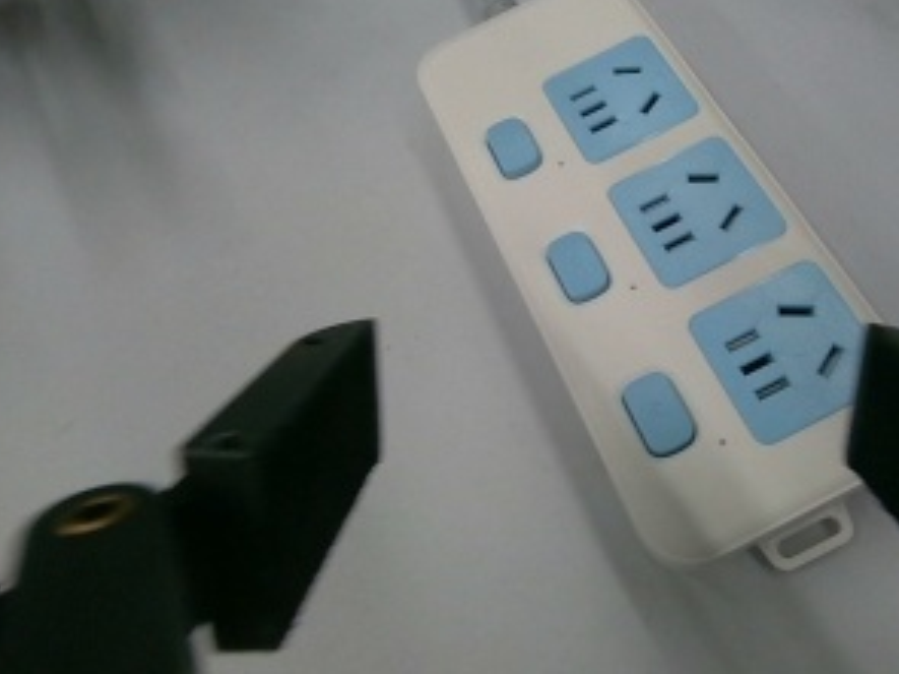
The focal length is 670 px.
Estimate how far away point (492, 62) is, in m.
0.197
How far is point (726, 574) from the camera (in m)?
0.159
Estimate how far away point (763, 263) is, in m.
0.157
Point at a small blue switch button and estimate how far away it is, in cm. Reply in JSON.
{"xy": [653, 401], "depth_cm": 14.9}
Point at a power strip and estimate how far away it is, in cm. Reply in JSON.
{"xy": [702, 312], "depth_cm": 15.5}
